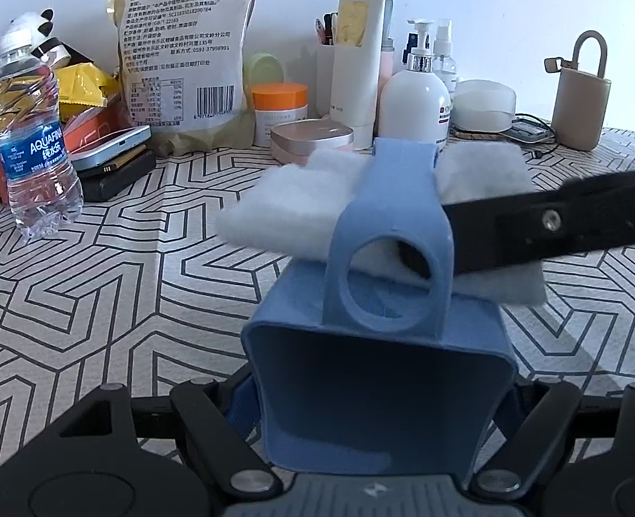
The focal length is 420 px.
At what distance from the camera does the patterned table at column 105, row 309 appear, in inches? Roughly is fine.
8 inches.
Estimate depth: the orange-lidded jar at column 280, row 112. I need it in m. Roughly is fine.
0.41 meters.
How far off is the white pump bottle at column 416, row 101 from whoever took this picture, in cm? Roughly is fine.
39 centimeters.
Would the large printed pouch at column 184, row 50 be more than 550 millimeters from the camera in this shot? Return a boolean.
False
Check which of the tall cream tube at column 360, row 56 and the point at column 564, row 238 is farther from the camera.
The tall cream tube at column 360, row 56.
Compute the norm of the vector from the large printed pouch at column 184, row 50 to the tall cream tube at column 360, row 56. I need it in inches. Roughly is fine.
7 inches.
